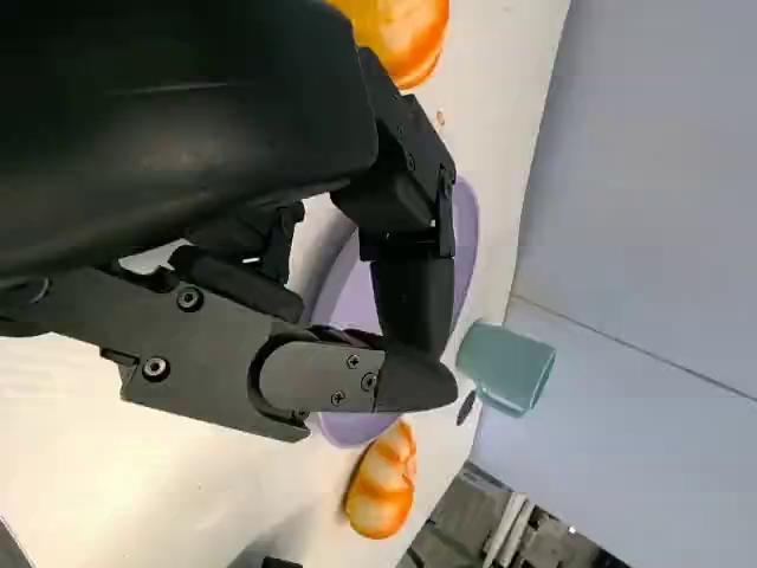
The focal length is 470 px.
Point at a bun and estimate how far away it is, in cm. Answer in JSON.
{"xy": [381, 478], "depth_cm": 40.5}
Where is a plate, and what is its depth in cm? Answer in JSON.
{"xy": [468, 237], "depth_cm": 36.0}
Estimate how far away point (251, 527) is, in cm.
29.7
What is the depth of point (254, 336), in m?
0.09
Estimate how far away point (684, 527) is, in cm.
60.9
